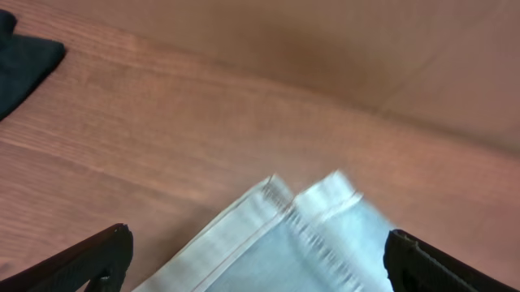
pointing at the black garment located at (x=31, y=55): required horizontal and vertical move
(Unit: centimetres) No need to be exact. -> 24 cm left, 4 cm up
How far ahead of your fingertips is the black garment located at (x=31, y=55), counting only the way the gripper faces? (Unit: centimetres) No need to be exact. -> 21 cm
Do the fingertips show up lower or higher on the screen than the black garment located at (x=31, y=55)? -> lower
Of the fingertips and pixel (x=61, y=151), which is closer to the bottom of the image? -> the fingertips
